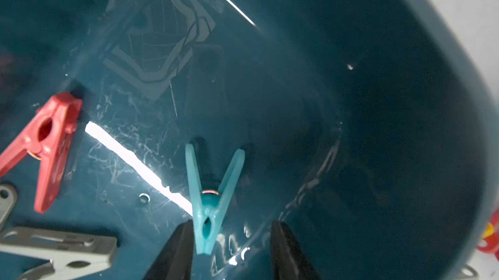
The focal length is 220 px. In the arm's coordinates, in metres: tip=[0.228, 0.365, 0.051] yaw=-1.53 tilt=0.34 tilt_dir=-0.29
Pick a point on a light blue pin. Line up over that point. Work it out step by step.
Light blue pin: at (210, 202)
Going straight down, the gripper lands at: (231, 203)
Error right in the image ~ -0.011 m
Error up in the image ~ 0.001 m
Image right, in the arm's axes = (cos(yaw), sin(yaw)) = (cos(-1.53), sin(-1.53)) = (0.041, -0.999)
Image up, in the arm's axes = (-sin(yaw), cos(yaw)) = (0.999, 0.041)
Move = error right * image right + error up * image up = -0.011 * (0.041, -0.999) + 0.001 * (0.999, 0.041) = (0.001, 0.011) m
New position = tip + move = (0.228, 0.365) + (0.001, 0.011) = (0.229, 0.376) m
Distance to move = sqrt(0.001**2 + 0.011**2) = 0.011 m
Lined up already (within 0.02 m)? 0.011 < 0.02, so yes
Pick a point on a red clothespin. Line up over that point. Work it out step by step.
Red clothespin: at (44, 140)
Going straight down, the gripper lands at: (231, 203)
Error right in the image ~ -0.089 m
Error up in the image ~ 0.035 m
Image right, in the arm's axes = (cos(yaw), sin(yaw)) = (cos(-1.53), sin(-1.53)) = (0.041, -0.999)
Image up, in the arm's axes = (-sin(yaw), cos(yaw)) = (0.999, 0.041)
Move = error right * image right + error up * image up = -0.089 * (0.041, -0.999) + 0.035 * (0.999, 0.041) = (0.031, 0.090) m
New position = tip + move = (0.228, 0.365) + (0.031, 0.090) = (0.259, 0.455) m
Distance to move = sqrt(0.031**2 + 0.090**2) = 0.095 m
Lined up already (within 0.02 m)? 0.095 >= 0.02, so no
